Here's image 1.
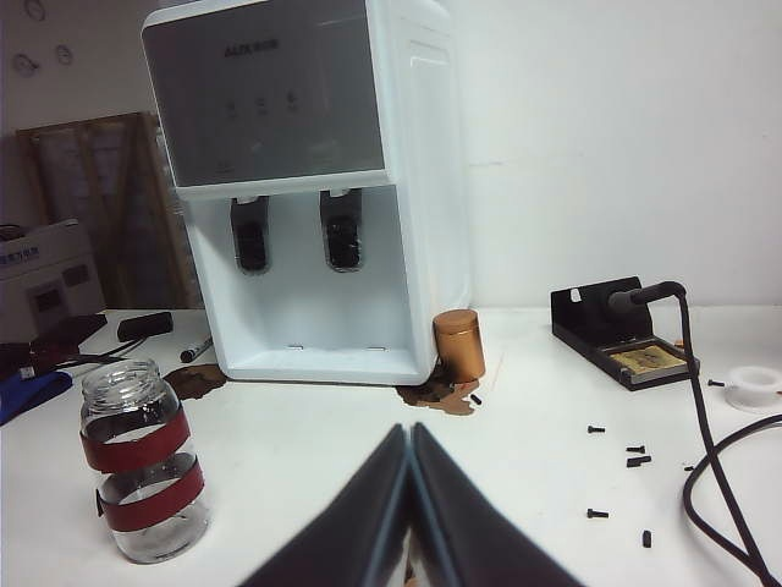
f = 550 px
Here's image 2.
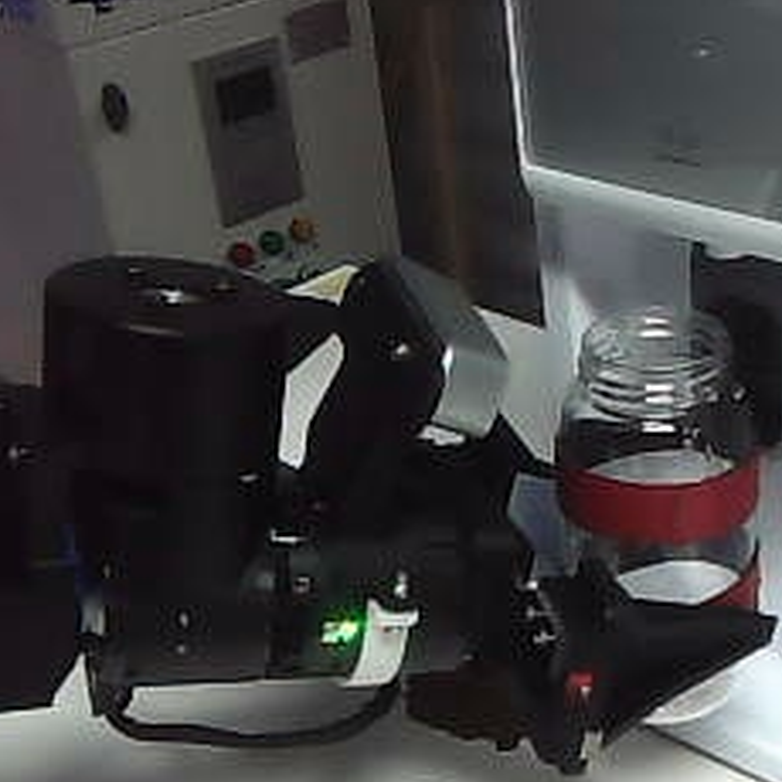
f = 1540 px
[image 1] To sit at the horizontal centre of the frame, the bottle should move right.
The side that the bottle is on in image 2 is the right.
